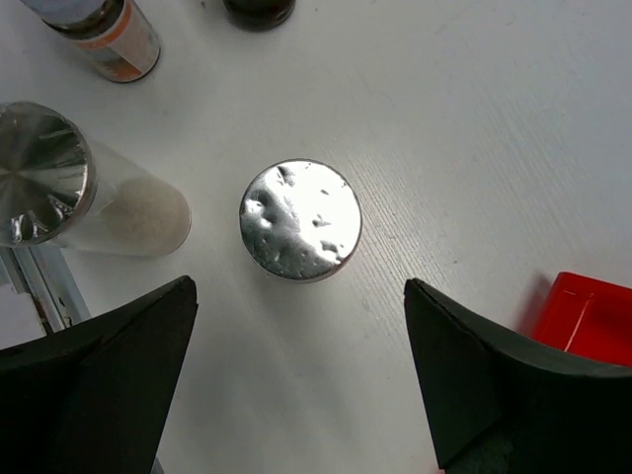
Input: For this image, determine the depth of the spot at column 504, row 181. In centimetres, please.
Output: 32.8 cm or so.
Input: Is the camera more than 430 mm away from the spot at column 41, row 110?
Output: No
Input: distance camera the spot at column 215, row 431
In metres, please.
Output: About 0.314 m from the camera.
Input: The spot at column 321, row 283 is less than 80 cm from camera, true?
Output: Yes
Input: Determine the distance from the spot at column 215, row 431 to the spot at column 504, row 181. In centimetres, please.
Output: They're about 31.9 cm apart.
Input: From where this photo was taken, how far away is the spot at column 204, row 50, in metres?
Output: The camera is 0.342 m from the spot at column 204, row 50.
